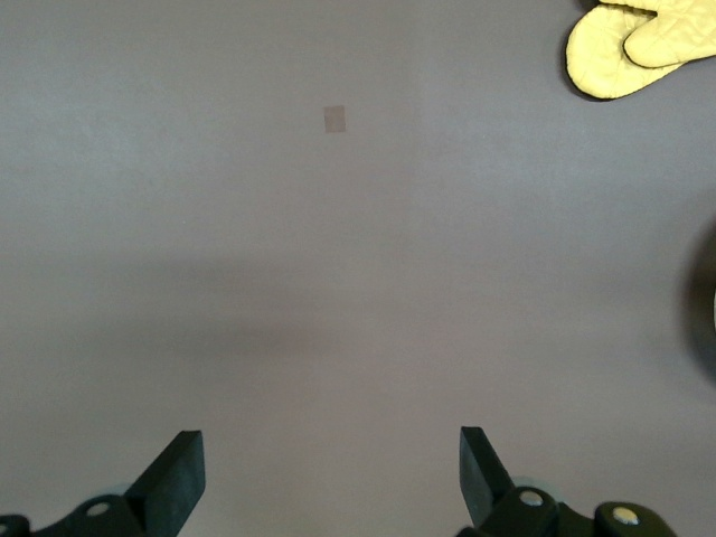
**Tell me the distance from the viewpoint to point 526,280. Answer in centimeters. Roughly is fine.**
53 centimeters.

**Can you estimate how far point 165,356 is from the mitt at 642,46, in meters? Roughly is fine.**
0.67 meters.

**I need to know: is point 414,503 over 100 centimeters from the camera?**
No.

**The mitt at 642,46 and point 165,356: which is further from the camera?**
Point 165,356.

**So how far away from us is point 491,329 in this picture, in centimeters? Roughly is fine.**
55 centimeters.

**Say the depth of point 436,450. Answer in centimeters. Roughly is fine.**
58 centimeters.

